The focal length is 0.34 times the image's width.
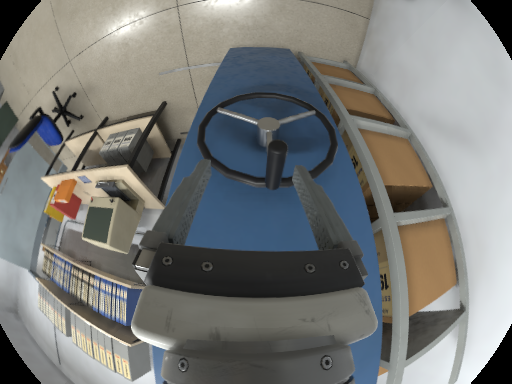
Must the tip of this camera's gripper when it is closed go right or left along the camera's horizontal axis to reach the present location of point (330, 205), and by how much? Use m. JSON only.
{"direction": "right", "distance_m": 0.054}

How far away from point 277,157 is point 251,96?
0.310 meters

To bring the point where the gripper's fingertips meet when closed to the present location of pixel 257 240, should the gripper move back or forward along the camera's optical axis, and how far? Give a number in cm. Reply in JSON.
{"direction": "forward", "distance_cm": 11.8}

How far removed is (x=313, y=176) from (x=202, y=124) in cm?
26.1

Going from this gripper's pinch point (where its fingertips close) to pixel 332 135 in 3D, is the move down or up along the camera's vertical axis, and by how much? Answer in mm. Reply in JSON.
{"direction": "up", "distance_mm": 103}

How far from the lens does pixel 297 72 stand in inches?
25.45

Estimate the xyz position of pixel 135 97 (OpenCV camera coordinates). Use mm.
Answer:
(-1130, -886, 1180)

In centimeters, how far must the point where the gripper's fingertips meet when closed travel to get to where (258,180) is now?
11.4

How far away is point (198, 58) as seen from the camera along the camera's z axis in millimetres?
980

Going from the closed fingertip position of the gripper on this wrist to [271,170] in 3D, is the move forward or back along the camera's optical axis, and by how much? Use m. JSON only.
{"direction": "forward", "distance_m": 0.072}

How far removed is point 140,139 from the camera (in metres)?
1.021

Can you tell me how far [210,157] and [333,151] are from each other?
0.786ft

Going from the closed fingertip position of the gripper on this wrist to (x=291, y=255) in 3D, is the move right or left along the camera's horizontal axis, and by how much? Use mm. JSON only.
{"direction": "right", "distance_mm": 17}

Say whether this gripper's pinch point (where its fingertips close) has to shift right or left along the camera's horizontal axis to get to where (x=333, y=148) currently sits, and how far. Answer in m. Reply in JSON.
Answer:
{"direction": "right", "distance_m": 0.161}

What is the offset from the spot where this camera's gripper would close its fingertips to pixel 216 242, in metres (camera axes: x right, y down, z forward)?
(-0.064, 0.108, 0.115)

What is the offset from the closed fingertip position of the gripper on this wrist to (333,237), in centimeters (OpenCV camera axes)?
(4.5, 4.7, -8.1)

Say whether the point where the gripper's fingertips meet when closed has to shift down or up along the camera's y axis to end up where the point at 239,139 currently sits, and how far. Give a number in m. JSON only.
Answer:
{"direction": "up", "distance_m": 0.105}

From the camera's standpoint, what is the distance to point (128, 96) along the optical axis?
115.1 centimetres

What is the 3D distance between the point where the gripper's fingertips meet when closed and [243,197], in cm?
16.3

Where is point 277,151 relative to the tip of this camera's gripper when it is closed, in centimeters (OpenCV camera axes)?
(2.9, -2.7, 3.9)
